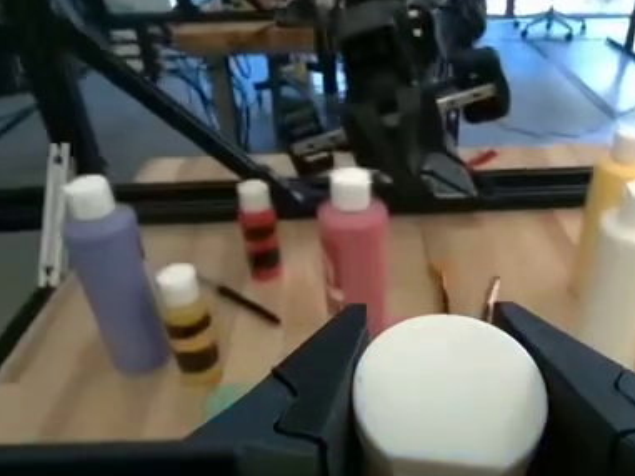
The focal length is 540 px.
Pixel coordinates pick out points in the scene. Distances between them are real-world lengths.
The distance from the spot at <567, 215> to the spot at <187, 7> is 58.0 in.
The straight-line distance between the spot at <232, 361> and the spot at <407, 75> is 10.8 in.
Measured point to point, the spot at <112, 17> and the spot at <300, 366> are 71.8 in apart.
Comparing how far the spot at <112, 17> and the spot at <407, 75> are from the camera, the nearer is the spot at <407, 75>.
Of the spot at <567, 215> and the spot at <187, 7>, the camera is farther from the spot at <187, 7>.
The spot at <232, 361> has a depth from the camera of 18.4 in.
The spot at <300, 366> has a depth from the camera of 3.0 in.
